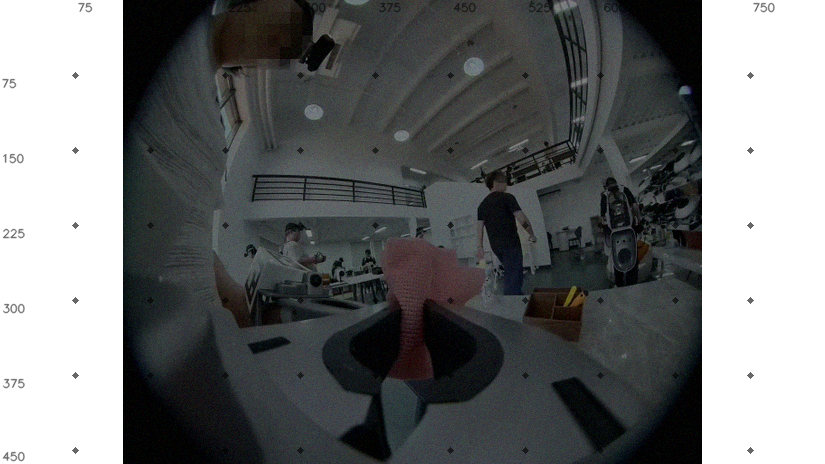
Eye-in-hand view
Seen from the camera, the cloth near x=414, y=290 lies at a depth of 0.10 m.
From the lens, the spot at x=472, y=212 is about 4.15 m away.
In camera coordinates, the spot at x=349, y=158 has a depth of 4.06 m.
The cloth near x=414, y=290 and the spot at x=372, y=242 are 6.17 m apart.
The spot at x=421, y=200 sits 5.63 m from the camera.
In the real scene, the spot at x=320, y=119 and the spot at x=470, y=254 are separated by 6.97 m, point to point.
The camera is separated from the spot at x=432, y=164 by 6.09 m.
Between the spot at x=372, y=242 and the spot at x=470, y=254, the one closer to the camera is the spot at x=470, y=254.
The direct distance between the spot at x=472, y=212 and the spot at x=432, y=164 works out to 3.41 m.
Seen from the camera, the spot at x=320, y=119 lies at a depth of 3.36 m.
